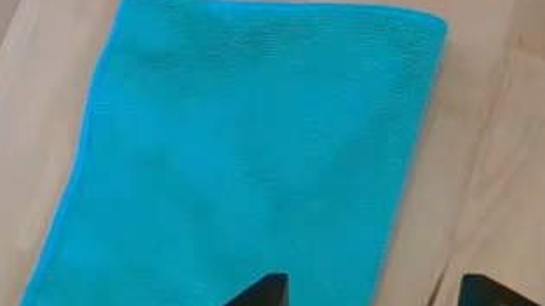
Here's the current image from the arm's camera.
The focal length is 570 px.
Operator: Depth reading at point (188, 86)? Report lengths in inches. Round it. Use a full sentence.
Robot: The camera depth at point (188, 86) is 11 in.
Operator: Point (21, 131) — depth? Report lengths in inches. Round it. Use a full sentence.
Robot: The camera sees point (21, 131) at a depth of 11 in.
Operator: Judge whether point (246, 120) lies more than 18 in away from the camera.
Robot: No.
